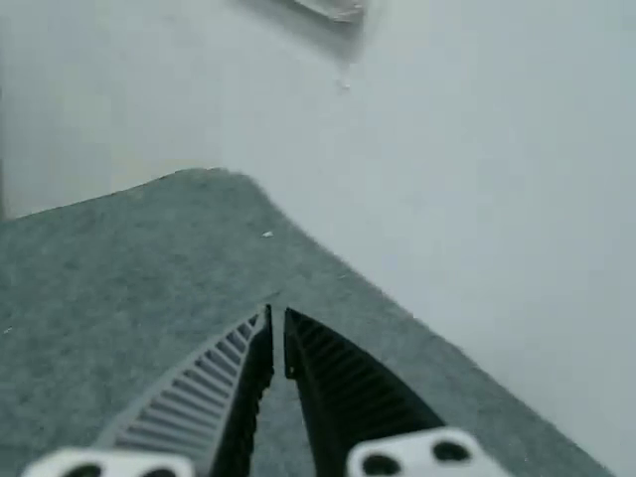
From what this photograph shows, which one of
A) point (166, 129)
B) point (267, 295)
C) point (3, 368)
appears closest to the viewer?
point (3, 368)

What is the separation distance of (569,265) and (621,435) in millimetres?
183

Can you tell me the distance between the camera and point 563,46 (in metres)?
0.35

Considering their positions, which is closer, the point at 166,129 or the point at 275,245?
the point at 275,245

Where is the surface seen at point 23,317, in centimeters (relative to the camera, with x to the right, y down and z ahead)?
(-21.9, 5.5, 33.5)

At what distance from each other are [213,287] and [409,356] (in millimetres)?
203

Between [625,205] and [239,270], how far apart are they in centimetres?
34.0

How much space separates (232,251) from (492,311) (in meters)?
0.28

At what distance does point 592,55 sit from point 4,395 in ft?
1.57

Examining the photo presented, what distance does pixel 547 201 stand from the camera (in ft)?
1.33

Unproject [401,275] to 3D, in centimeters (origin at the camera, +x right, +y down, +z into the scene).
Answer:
(10.0, 3.8, 52.9)

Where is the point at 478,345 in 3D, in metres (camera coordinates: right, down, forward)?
(0.180, 0.114, 0.502)

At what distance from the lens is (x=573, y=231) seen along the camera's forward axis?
40.4 centimetres

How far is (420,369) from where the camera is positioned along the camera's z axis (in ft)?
1.44

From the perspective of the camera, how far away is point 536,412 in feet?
1.55

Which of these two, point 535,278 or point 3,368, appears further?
point 535,278

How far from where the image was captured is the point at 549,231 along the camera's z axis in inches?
16.42

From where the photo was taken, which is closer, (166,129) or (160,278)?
(160,278)

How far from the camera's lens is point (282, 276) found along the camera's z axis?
0.45 m

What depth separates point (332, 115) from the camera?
513 mm

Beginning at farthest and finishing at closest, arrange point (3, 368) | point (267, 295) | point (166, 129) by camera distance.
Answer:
1. point (166, 129)
2. point (267, 295)
3. point (3, 368)

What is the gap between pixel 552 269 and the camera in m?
0.43

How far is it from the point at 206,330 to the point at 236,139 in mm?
319
